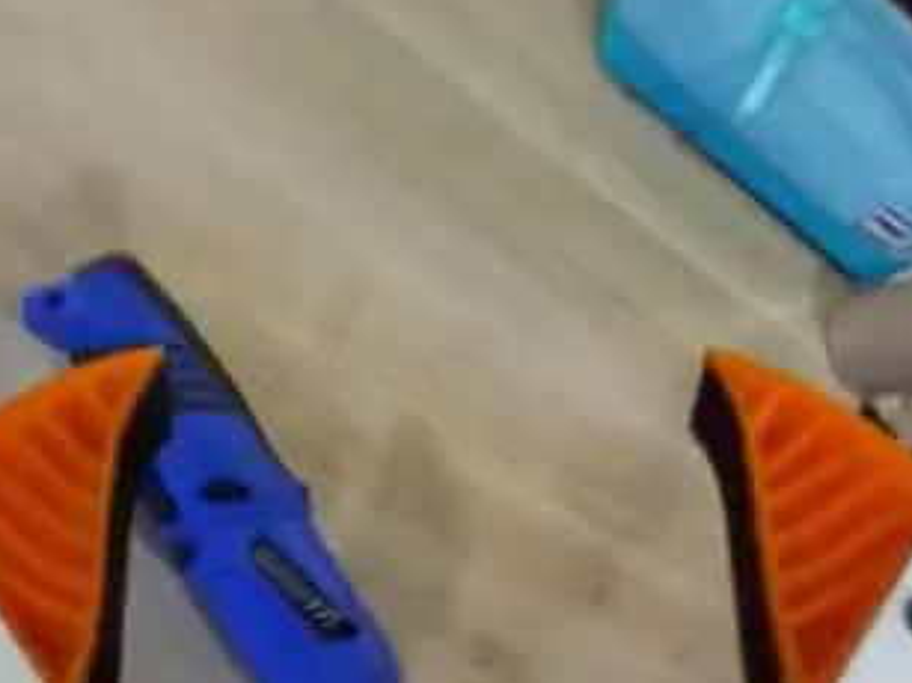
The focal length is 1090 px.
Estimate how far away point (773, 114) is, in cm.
49.4
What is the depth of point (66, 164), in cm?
39.6
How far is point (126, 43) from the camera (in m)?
0.411
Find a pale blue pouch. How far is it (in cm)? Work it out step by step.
Location: (812, 69)
Edge pixels: (715, 165), (900, 6)
Span in pixels = √((900 − 715)² + (165 − 6)²) = 244 px
Real span ≈ 10.7 cm
Distance = focal length × real span / span in pixels = 1090 × 10.7 / 244 = 47.8 cm
